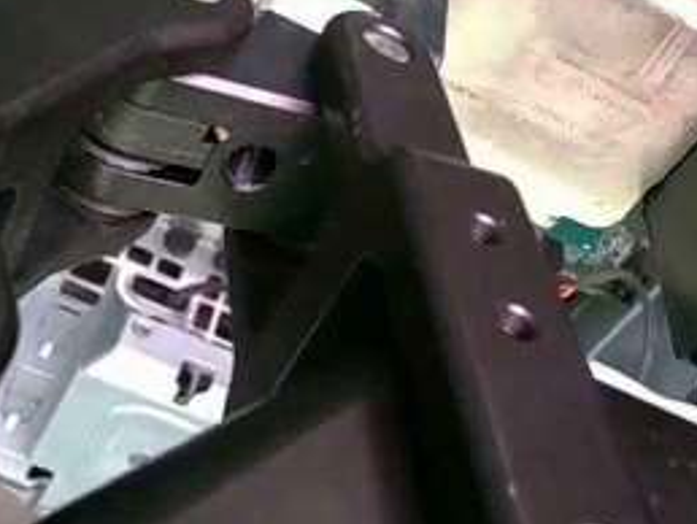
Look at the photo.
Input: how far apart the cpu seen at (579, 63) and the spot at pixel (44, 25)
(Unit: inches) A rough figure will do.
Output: It comes to 3 in.
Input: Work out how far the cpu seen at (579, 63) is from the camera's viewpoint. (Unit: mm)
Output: Estimated at 139 mm.
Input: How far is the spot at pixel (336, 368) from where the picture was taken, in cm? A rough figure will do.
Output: 8 cm, roughly.
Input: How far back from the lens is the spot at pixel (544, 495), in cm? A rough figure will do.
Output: I'd say 7 cm.
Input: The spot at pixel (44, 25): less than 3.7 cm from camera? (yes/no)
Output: No
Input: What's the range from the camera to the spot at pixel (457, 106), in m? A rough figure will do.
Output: Its depth is about 0.15 m.
